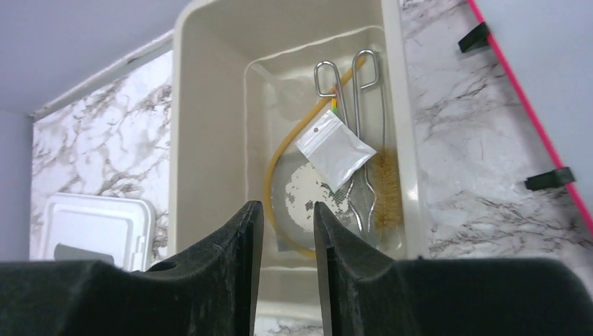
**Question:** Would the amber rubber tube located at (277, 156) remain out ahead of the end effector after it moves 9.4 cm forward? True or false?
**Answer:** True.

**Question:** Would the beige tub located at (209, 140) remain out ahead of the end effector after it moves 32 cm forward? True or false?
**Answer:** False.

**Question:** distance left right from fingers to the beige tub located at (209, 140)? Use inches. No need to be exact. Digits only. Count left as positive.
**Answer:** 3

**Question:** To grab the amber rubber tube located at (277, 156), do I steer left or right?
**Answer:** left

